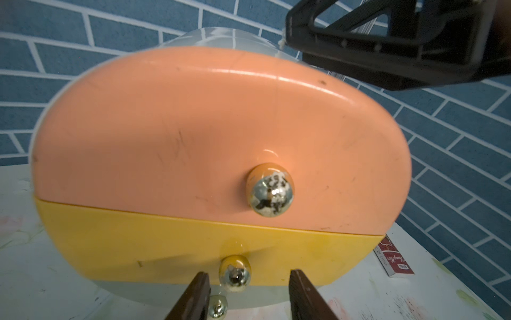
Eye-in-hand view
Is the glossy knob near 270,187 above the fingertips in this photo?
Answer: Yes.
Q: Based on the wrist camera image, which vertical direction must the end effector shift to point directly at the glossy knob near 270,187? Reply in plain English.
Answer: Should be up.
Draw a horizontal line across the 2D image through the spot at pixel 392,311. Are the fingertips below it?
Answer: No.
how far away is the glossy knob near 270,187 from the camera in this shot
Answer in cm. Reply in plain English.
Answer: The glossy knob near 270,187 sits about 7.3 cm away.
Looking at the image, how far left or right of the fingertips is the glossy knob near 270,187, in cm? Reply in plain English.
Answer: Looks like 0.8 cm to the right.
